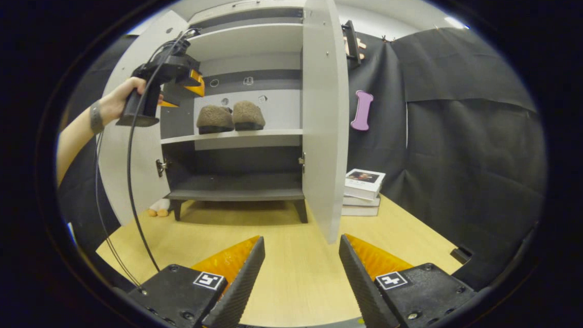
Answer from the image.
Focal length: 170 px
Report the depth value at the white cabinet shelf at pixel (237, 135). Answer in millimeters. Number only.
425
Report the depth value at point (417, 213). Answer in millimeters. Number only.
889
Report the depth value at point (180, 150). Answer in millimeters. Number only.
547
